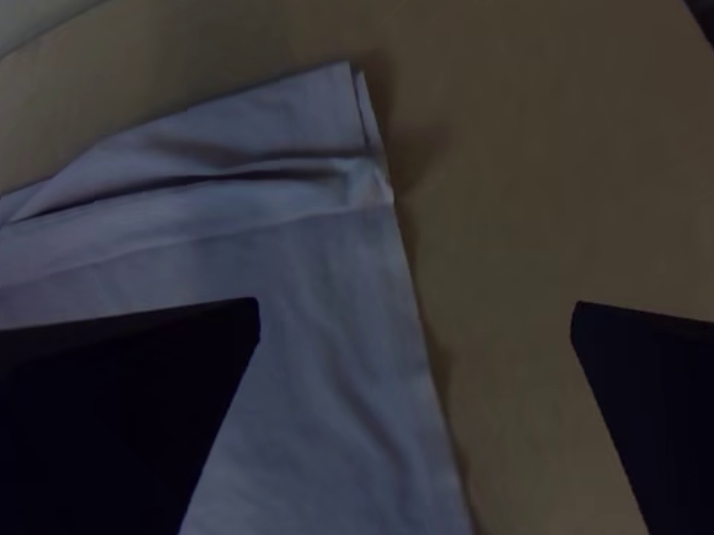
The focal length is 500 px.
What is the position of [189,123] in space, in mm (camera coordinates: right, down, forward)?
(-122, -98, 333)

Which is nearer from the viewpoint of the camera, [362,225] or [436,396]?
[436,396]

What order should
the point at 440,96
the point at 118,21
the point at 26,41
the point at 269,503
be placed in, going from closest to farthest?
the point at 269,503
the point at 440,96
the point at 118,21
the point at 26,41

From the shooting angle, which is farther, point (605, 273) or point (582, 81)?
point (582, 81)

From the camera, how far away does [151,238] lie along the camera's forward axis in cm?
33.8

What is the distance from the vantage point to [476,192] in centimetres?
30.1

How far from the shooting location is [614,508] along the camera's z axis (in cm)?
25.0

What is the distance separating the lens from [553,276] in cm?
28.3

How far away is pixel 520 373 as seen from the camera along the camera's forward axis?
27.8cm

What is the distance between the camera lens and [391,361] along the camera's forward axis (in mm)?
293

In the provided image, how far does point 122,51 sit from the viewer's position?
15.16 inches

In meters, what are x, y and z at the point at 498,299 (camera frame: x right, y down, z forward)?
(0.083, 0.020, 0.288)

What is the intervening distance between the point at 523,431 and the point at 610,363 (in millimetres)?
204

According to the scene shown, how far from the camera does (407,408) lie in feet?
0.94

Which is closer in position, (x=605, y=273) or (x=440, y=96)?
(x=605, y=273)

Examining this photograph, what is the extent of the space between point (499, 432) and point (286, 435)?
0.13 meters

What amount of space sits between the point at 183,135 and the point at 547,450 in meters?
0.32

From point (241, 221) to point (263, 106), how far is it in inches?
3.21

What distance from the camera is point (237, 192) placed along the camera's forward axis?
0.32 metres

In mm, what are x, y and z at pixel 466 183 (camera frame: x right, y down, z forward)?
(68, -52, 304)

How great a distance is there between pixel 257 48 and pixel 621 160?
27.9 centimetres

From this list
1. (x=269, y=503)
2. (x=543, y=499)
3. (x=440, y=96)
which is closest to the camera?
(x=543, y=499)

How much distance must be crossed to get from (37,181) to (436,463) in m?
0.39
